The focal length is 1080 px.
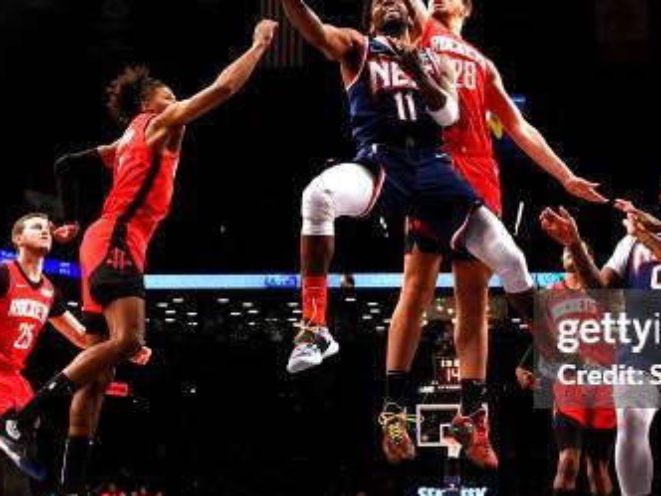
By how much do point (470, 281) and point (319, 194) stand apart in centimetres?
96

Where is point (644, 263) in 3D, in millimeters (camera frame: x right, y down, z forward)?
(1949, 101, 6585)

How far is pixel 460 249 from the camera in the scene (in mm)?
5175

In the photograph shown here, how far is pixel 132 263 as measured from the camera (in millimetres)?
6088

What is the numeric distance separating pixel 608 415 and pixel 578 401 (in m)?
0.33

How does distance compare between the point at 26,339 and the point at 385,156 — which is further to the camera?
the point at 26,339

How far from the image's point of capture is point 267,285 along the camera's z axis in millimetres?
26840

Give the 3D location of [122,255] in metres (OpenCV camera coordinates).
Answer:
(-1.14, 0.04, 6.06)

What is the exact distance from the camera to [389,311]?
29.3 meters

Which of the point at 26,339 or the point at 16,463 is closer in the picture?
the point at 16,463

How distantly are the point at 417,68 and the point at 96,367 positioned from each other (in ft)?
7.93

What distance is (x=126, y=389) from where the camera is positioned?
26.4 metres

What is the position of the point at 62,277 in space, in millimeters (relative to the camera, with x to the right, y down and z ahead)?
(-6476, 714, 26935)

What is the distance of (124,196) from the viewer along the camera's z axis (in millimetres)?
6223

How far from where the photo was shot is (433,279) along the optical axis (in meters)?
5.30

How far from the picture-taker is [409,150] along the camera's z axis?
501cm

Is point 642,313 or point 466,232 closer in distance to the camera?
point 466,232

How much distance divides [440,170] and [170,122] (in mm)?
1851

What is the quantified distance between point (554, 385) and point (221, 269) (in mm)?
19164

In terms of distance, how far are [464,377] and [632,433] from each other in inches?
63.8

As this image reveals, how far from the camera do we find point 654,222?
5.20 m
